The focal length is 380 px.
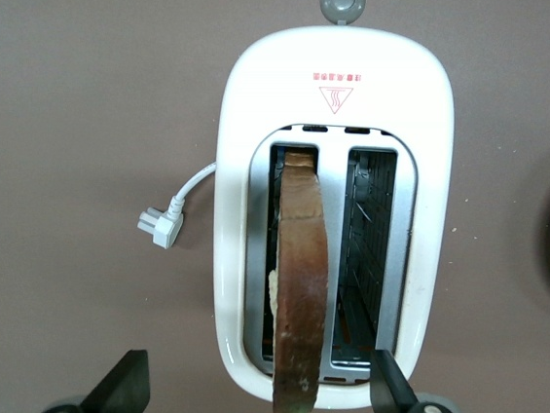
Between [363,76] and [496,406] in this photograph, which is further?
[496,406]

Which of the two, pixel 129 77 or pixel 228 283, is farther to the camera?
pixel 129 77

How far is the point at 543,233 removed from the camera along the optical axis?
0.350 m

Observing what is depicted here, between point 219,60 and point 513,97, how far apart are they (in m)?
0.265

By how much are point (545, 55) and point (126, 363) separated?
0.392 metres

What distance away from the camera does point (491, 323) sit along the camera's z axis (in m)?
0.372

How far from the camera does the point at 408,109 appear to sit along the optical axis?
0.188 m

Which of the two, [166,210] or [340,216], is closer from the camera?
[340,216]

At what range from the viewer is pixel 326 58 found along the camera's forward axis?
0.605 ft

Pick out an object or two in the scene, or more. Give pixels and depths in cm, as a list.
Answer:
- white toaster (243, 172): 20.0 cm

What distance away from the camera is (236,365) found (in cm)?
22.2

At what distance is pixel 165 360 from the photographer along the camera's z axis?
40.7 centimetres

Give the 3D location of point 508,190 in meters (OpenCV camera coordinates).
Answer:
(0.219, -0.015, 0.346)

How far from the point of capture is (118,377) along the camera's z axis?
0.414ft

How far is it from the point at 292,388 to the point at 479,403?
352 millimetres

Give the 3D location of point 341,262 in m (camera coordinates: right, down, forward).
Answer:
(0.042, 0.036, 0.239)

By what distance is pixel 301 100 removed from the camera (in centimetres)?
18.9

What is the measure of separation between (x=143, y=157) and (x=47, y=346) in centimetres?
24.1
